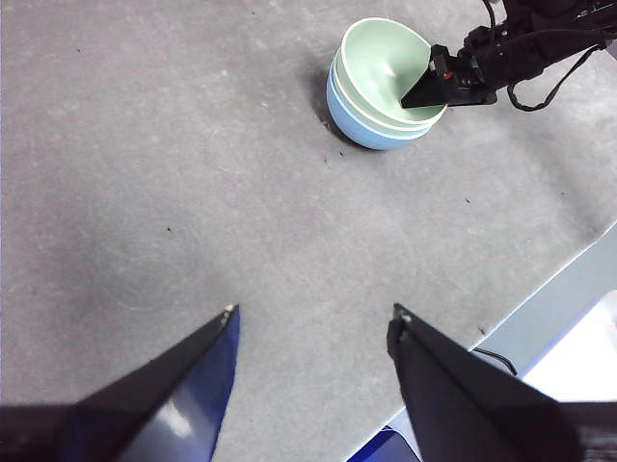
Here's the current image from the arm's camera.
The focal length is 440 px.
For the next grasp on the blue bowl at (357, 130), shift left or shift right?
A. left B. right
B. right
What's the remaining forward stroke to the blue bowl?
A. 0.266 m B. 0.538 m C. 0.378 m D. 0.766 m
C. 0.378 m
